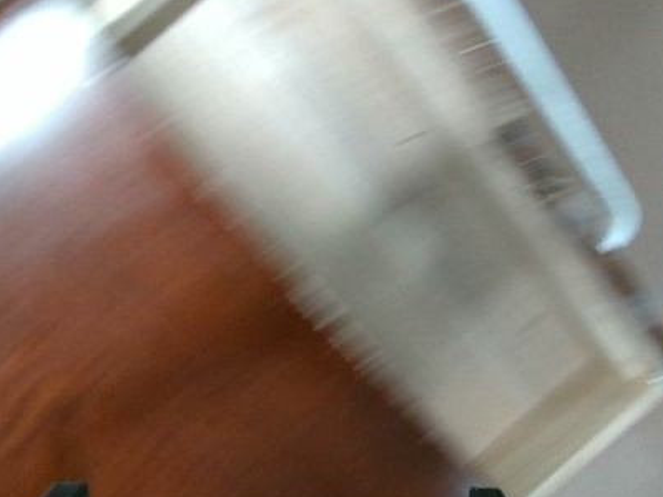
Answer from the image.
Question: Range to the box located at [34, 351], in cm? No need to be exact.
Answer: About 24 cm.

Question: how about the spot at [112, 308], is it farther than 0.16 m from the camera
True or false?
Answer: true

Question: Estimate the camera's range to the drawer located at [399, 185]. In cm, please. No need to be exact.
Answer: It's 34 cm away.

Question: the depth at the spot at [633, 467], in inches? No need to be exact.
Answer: Roughly 22 in from the viewpoint.

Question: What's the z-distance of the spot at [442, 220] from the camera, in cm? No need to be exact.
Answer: Looks like 35 cm.

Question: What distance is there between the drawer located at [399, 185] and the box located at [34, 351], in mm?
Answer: Just about 196 mm.

